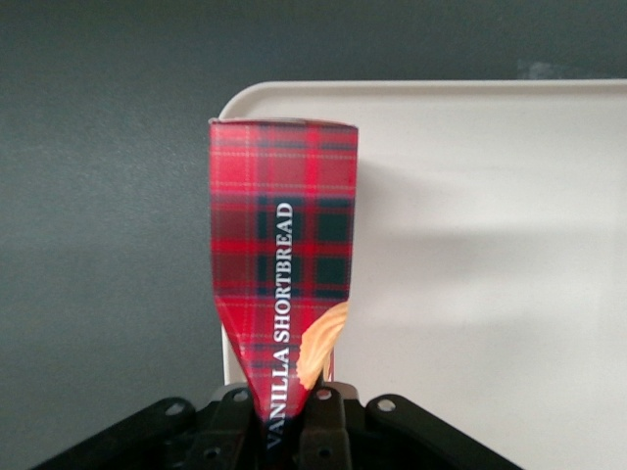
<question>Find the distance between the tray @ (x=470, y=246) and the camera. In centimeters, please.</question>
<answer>Somewhere near 23.1 cm.</answer>
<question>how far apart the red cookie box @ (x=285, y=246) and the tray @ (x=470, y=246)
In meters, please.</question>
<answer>Around 0.170 m, point to point.</answer>
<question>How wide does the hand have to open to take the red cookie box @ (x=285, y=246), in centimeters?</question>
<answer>About 3.5 cm across.</answer>
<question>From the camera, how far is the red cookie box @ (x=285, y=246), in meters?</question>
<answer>It's roughly 0.096 m from the lens.</answer>
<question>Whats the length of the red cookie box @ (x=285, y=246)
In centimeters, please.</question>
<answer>Around 8.3 cm long.</answer>
